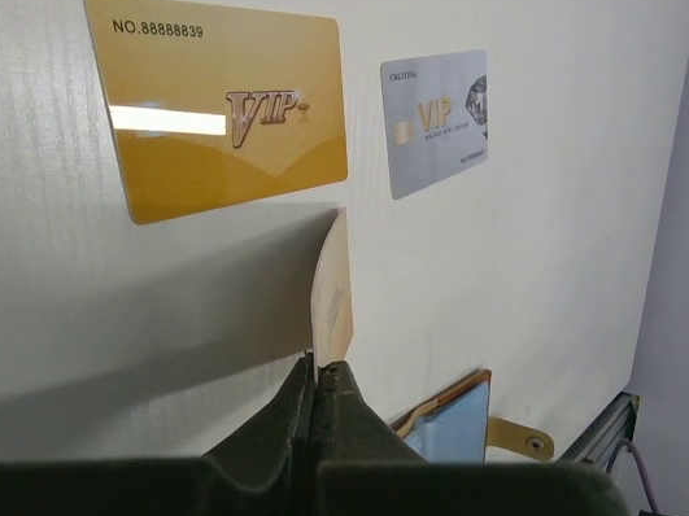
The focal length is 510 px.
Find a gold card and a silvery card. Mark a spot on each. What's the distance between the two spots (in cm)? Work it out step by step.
Gold card: at (223, 95), depth ≈ 14.5 cm
Silvery card: at (434, 93), depth ≈ 22.2 cm
Offset in the image plane ≈ 8.0 cm
Depth offset = 22.2 - 14.5 = 7.7 cm
Distance = √(offset in the image plane² + depth offset²) = √(8.0² + 7.7²) = 11.1 cm
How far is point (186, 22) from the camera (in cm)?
13.2
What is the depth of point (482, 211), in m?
0.276
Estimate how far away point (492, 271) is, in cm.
30.0
